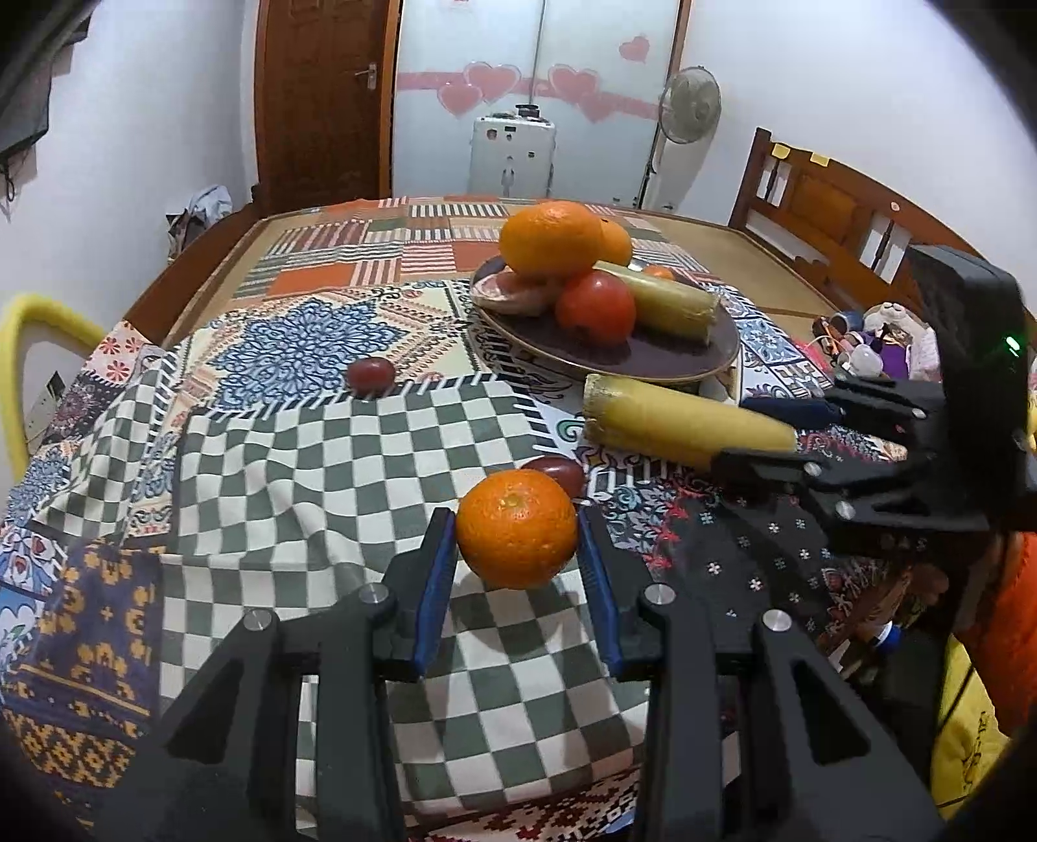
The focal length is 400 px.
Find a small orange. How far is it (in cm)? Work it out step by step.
Location: (516, 521)
Edges: (456, 529), (576, 529)
Apparent size = 576 - 456 = 120 px
Actual size ≈ 3.4 cm
Depth = focal length × actual size / apparent size = 400 × 3.4 / 120 = 11.3 cm
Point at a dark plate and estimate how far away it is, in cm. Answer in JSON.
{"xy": [656, 357], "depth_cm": 24.3}
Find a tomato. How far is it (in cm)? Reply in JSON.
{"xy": [595, 308], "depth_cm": 21.5}
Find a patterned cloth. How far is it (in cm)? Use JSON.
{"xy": [232, 454], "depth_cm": 16.1}
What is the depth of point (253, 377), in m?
0.211
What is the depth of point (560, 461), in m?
0.167
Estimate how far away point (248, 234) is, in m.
0.850
